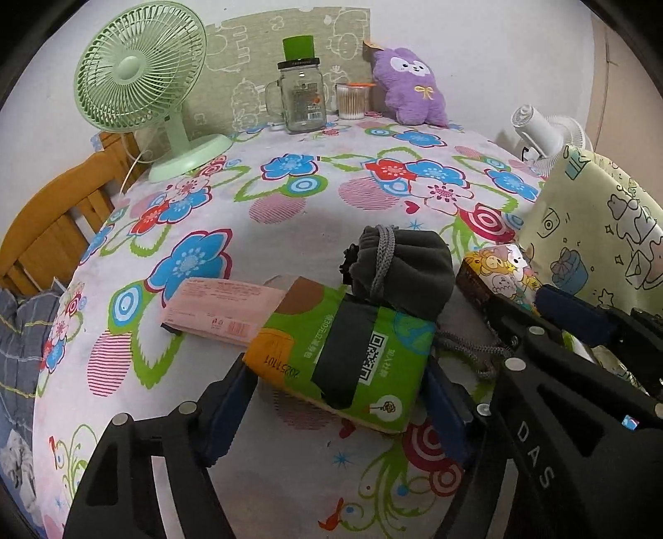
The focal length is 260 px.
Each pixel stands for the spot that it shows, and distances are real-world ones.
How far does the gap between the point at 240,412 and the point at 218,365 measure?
48mm

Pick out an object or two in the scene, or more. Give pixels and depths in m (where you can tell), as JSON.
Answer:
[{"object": "pink packet", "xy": [224, 309], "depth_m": 0.140}, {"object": "green fan", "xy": [141, 83]}, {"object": "white fan", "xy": [539, 133]}, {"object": "glass jar", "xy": [301, 100]}, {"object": "green tissue pack", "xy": [344, 357], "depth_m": 0.099}, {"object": "purple plush", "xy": [410, 87], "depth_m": 0.358}]

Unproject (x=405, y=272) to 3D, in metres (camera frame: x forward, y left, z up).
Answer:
(0.117, -0.034, 0.008)

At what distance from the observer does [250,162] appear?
31.0 cm

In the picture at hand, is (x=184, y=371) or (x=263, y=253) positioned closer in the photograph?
(x=184, y=371)

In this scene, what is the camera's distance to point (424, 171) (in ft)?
0.846

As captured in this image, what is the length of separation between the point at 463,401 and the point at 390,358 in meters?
0.035

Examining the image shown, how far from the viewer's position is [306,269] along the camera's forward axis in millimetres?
168

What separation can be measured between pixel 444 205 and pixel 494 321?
0.449ft

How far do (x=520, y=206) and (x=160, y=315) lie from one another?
0.349 metres

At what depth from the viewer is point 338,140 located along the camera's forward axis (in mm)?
340

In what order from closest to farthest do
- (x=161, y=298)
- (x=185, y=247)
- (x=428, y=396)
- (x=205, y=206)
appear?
(x=428, y=396), (x=161, y=298), (x=185, y=247), (x=205, y=206)

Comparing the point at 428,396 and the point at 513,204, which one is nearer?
the point at 428,396

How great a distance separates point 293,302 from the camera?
0.116 meters

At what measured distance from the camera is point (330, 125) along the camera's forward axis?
1.346 ft

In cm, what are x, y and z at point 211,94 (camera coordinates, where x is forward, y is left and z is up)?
(37.2, 25.7, 41.1)

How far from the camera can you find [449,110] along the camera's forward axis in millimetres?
516

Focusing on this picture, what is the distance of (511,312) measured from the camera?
99mm
